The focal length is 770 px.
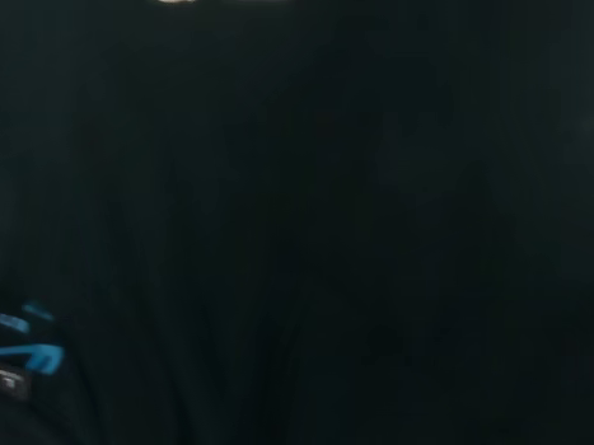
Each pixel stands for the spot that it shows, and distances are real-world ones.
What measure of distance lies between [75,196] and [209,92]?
0.218ft

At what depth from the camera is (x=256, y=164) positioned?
25.3 cm

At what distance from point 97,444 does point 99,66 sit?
0.453ft

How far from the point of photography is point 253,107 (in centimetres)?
25.8

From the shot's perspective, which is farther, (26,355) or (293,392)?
(26,355)

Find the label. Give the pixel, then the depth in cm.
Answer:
[31, 356], 28.8 cm

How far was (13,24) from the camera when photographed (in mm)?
326

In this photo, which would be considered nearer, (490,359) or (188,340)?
(490,359)

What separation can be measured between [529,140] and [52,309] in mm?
179

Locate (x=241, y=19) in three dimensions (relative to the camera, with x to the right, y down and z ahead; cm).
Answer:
(-1.9, -6.9, 26.6)

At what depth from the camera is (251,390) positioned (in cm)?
23.9

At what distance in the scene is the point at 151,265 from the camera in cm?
26.7

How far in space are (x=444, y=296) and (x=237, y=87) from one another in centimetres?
10.3

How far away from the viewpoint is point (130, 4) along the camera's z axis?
29.3 cm

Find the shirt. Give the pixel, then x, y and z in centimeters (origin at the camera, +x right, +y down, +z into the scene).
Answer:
[419,268], at (3.5, 1.3, 21.9)

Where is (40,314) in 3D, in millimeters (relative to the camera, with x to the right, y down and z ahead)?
(-95, 34, 289)

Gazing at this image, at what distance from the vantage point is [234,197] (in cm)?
25.5

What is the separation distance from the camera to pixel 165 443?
25.2cm
